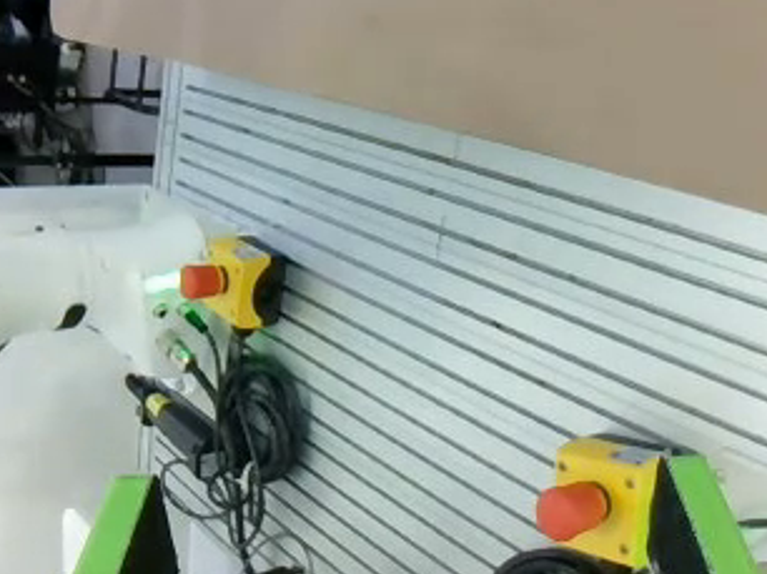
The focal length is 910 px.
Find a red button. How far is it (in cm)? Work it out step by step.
Pixel: (572, 510)
Endpoints: (536, 517), (608, 506)
Span in pixels = sqrt((608 - 536)^2 + (517 - 506)^2) = 73 px
Physical span ≈ 4.9 cm
Depth = focal length * physical span / span in pixels = 910 * 4.9 / 73 = 61.1 cm
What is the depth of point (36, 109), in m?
3.084
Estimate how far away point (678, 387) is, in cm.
62.7
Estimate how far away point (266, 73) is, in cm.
73.7
